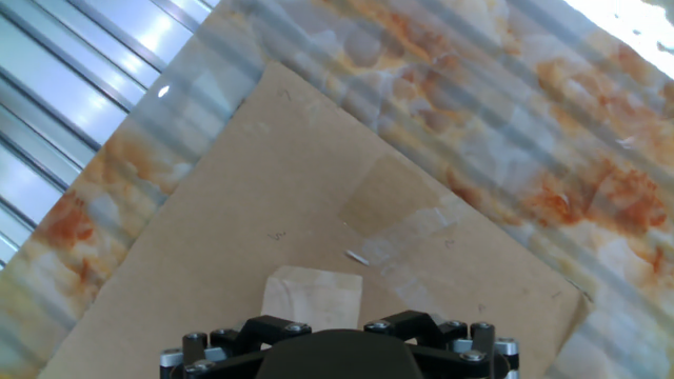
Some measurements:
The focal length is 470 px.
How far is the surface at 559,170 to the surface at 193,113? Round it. approximately 0.28 meters
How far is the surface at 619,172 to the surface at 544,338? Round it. approximately 0.13 meters
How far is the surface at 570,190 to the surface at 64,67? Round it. approximately 0.40 meters
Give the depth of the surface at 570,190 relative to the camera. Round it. approximately 0.35 meters
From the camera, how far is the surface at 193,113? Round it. approximately 0.36 meters
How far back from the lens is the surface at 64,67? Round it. approximately 0.37 meters
